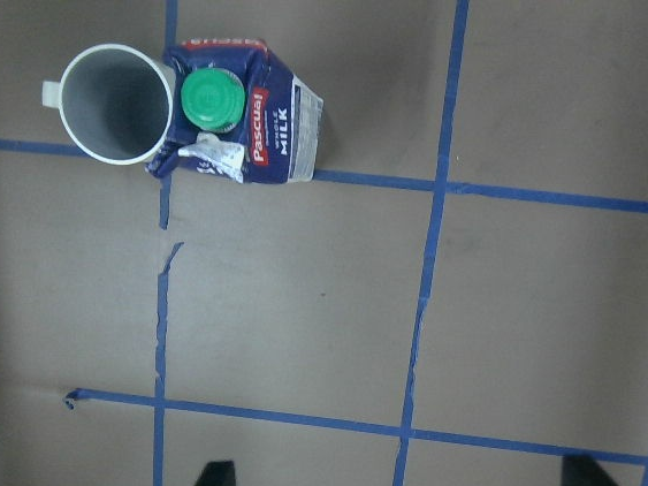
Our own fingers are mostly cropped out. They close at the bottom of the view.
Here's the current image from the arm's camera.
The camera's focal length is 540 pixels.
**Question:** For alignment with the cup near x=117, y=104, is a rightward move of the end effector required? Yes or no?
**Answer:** No

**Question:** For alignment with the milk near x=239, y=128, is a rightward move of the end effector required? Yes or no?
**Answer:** No

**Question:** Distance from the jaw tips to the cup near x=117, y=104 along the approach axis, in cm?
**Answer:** Roughly 30.8 cm

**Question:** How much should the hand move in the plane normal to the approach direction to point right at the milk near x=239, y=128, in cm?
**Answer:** 7.2 cm to the left and 12.1 cm up

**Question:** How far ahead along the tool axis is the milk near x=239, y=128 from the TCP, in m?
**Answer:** Roughly 0.132 m

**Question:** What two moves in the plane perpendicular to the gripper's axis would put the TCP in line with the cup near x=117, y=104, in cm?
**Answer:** 21.2 cm to the left and 16.9 cm up

